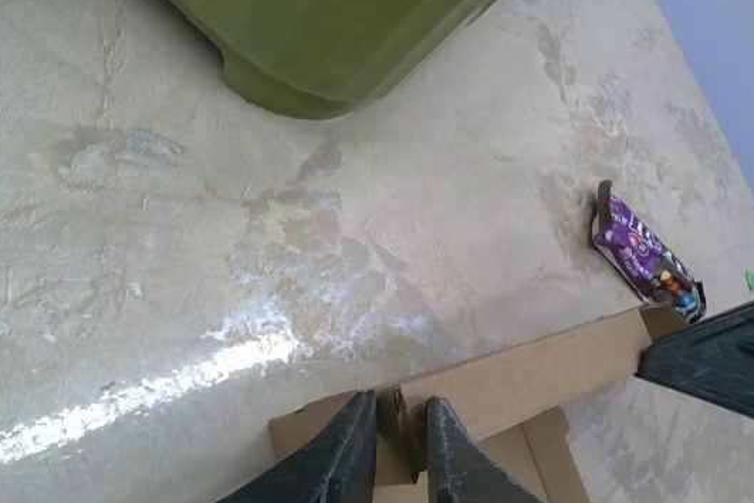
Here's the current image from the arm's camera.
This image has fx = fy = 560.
Q: Under 60 centimetres from my fingertips to the small purple packet?
A: Yes
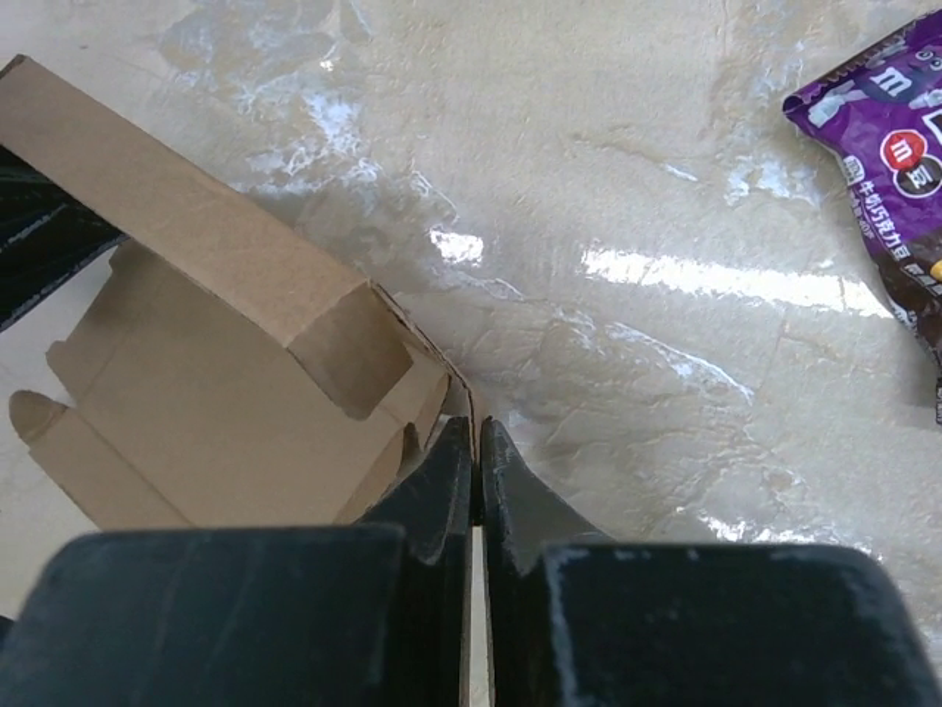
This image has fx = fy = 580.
Q: Under 7.4 centimetres from my fingertips to the plain brown cardboard box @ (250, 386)?
A: No
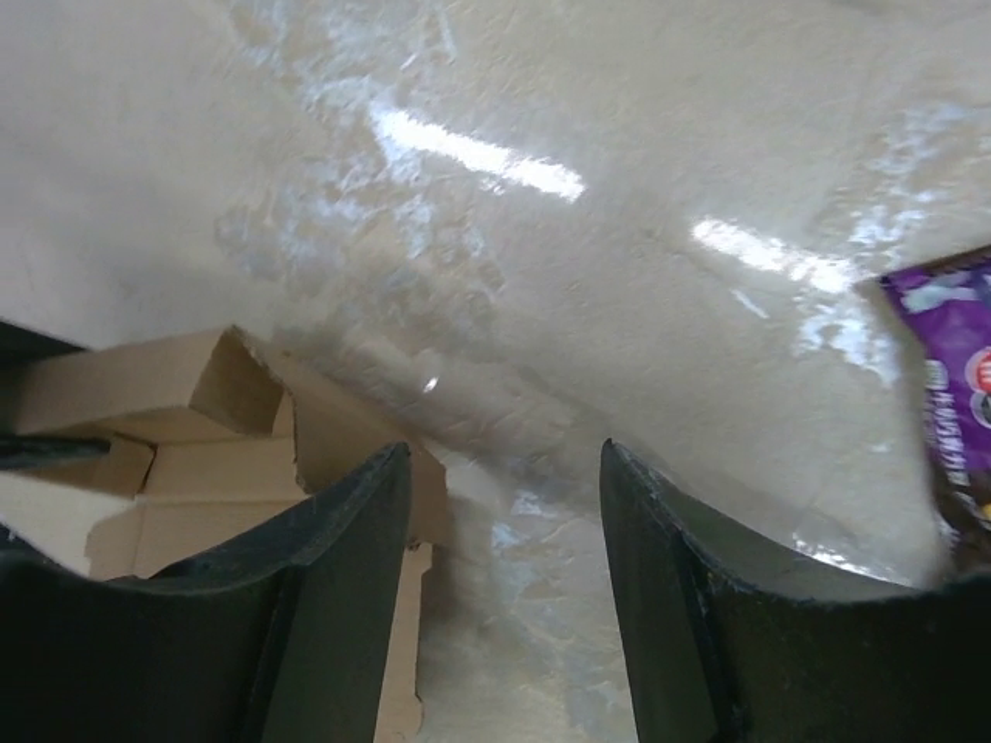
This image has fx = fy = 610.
Q: Under 28 centimetres from my fingertips to the purple candy bag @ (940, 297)?
A: Yes
